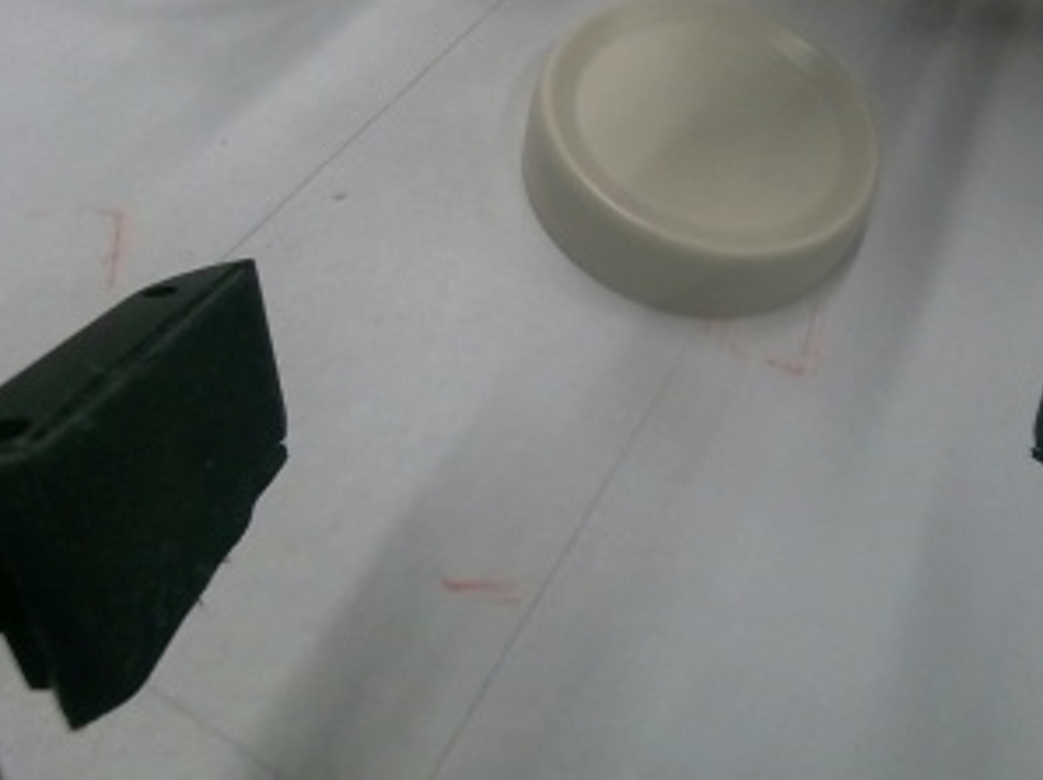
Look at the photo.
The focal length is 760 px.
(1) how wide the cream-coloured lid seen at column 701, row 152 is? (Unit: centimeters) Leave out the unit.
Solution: 8.0
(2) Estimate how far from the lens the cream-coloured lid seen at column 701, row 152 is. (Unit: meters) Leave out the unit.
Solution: 0.169
